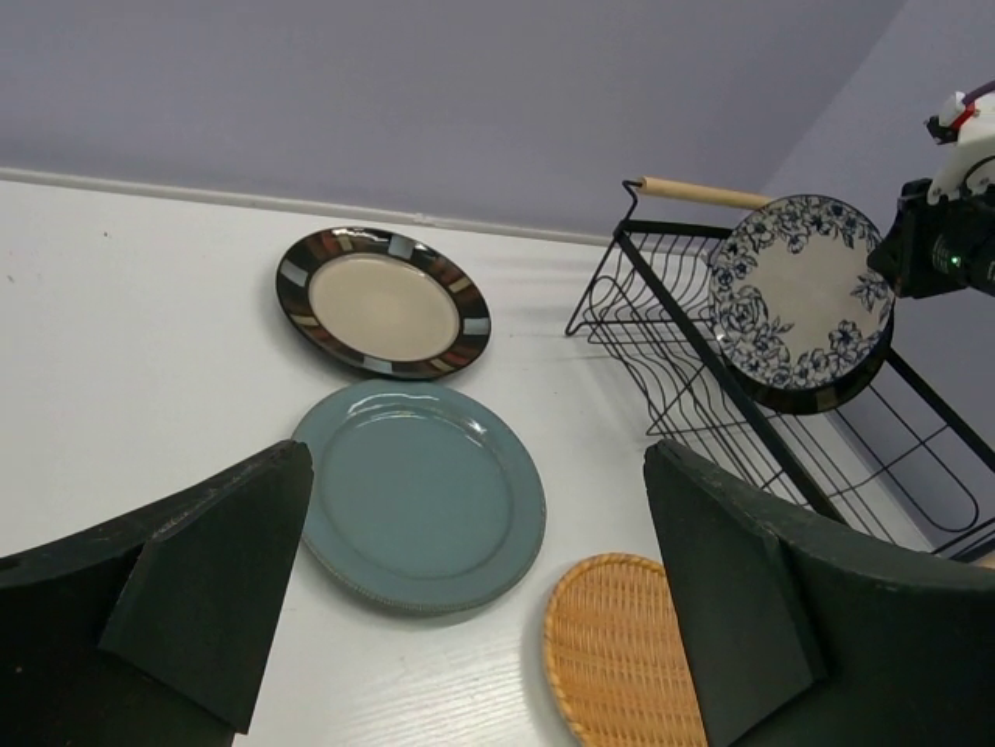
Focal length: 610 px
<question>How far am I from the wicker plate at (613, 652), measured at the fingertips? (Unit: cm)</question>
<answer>38.4 cm.</answer>
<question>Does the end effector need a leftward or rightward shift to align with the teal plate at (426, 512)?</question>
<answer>Left.</answer>
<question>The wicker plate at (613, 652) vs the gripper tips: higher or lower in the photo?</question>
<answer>Lower.</answer>
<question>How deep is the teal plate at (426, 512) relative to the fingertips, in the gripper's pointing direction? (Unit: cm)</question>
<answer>14.7 cm.</answer>
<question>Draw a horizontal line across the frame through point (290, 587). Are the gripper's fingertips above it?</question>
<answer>Yes.</answer>
